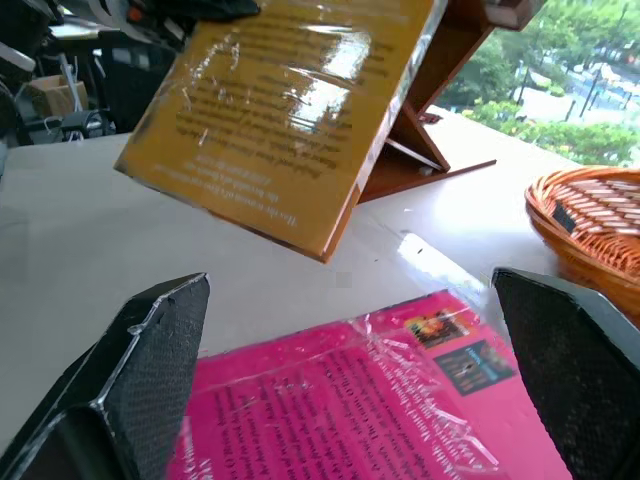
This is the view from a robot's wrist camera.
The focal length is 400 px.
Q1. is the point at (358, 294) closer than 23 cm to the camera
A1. Nope

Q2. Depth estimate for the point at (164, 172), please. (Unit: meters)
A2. 0.211 m

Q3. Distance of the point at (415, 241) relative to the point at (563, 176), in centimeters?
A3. 15.4 cm

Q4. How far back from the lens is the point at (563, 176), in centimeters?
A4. 37.7 cm

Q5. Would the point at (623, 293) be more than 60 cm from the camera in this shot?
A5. Nope

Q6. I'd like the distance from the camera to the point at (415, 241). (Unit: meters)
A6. 0.392 m

